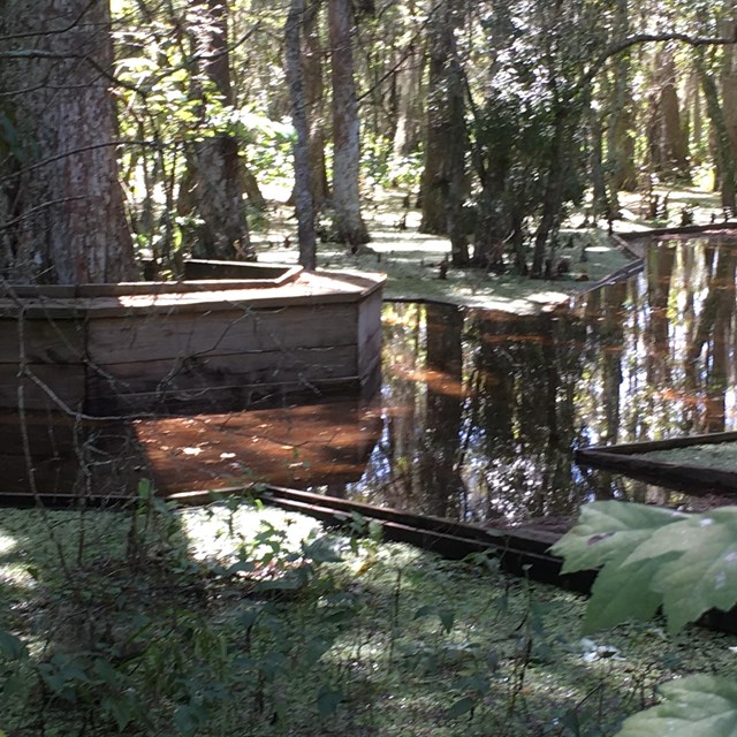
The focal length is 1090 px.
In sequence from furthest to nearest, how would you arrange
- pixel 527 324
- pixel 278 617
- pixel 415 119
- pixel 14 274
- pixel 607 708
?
pixel 415 119, pixel 527 324, pixel 14 274, pixel 278 617, pixel 607 708

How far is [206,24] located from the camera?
10.4 metres

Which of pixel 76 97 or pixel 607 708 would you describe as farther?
pixel 76 97

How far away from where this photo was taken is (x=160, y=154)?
12.2ft

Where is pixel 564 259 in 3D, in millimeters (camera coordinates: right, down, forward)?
(2868, -1590, 15945)

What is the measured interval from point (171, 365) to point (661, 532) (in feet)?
24.7

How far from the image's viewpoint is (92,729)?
3037 millimetres

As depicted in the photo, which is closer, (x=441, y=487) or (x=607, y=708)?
(x=607, y=708)

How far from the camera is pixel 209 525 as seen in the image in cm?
502

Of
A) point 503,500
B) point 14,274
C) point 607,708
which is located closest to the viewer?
point 607,708

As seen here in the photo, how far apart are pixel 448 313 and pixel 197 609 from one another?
878 centimetres

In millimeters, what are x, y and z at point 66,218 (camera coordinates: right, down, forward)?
(-2414, -1200, 8719)

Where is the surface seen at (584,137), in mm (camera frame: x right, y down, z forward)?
(2999, -3207, 15164)

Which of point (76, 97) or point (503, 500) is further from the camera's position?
point (76, 97)

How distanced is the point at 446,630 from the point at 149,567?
1367 mm

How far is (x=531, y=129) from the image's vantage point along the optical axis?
14.2 m

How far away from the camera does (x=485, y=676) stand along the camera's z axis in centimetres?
317

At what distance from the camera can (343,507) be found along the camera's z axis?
515cm

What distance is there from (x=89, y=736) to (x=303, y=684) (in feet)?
2.16

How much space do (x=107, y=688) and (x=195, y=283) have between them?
585 cm

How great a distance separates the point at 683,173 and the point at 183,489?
32006 millimetres

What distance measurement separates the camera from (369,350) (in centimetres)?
934

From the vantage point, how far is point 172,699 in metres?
3.17
